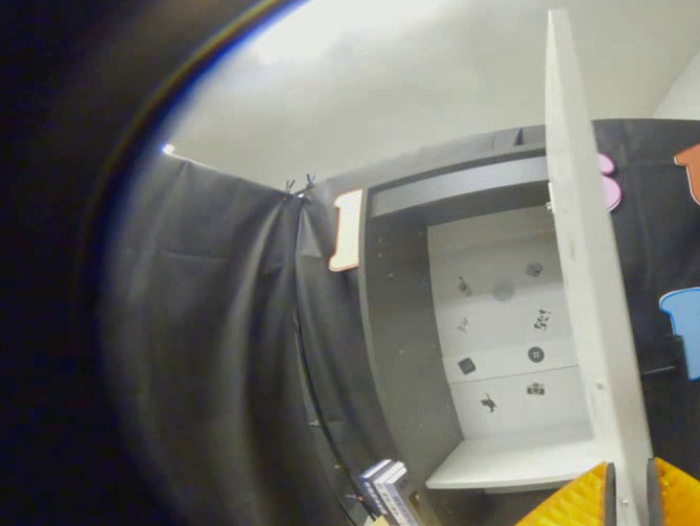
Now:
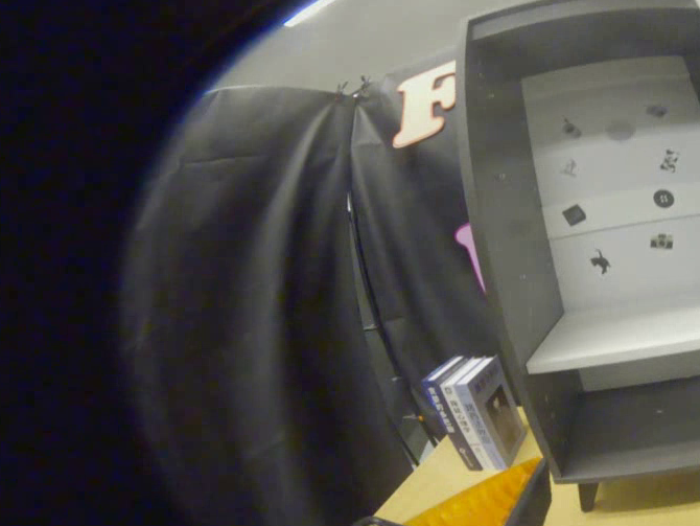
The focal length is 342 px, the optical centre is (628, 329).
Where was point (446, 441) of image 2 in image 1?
[382, 519]
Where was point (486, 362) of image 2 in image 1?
[405, 469]
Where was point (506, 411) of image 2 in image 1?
[423, 507]
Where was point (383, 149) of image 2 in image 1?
[323, 264]
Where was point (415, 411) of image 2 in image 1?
[355, 492]
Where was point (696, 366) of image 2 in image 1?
hidden
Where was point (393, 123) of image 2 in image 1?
[329, 243]
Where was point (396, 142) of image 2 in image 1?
[331, 265]
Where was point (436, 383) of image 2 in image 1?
[369, 479]
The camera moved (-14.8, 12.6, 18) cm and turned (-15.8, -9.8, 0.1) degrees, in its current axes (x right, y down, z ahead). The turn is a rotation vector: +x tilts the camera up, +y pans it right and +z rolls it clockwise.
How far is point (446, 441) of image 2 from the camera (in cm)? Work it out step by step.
In image 1: (382, 519)
Lens distortion: too large to triangulate
Depth by eye ≈ 73.8 cm
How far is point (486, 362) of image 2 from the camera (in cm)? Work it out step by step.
In image 1: (405, 469)
Lens distortion: too large to triangulate
Depth by eye ≈ 63.9 cm
